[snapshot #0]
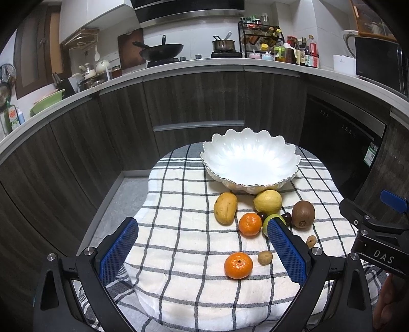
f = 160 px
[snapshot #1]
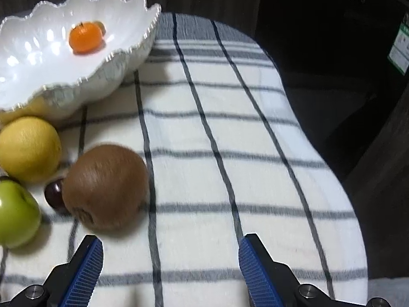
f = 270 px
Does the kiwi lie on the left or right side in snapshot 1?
Left.
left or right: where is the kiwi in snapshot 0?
Right.
